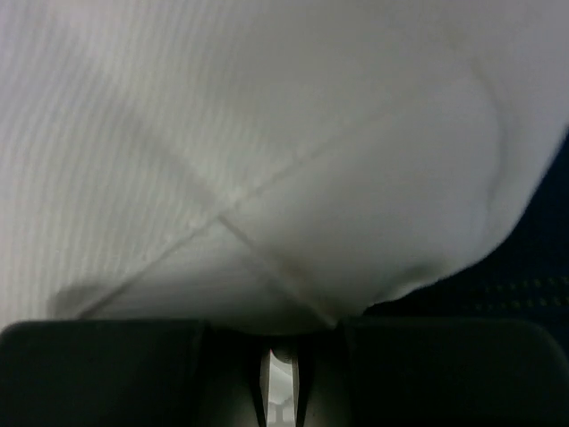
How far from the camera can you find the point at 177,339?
3.6 cm

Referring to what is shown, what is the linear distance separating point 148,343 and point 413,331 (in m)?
0.025

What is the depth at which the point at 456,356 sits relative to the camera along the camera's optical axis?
31 millimetres

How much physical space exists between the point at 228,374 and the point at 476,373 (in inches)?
1.31

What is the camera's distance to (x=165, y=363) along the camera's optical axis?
0.110ft

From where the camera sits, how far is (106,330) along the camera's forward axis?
3.3cm

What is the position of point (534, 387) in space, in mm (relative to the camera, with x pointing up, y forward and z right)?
(-15, 29, 21)

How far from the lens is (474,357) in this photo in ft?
0.102

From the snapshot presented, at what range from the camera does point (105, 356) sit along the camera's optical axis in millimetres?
32

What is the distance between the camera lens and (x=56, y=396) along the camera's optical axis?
30 millimetres

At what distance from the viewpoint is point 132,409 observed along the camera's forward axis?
0.095ft

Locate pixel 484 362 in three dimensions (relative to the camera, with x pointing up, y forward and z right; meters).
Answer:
(-0.013, 0.031, 0.018)

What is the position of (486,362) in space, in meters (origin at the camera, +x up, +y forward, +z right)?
(-0.013, 0.031, 0.018)

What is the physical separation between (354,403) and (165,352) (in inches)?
0.71

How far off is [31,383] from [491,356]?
0.041 meters

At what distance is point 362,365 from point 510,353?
13mm

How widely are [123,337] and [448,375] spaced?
2.9cm

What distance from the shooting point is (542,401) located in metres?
0.029
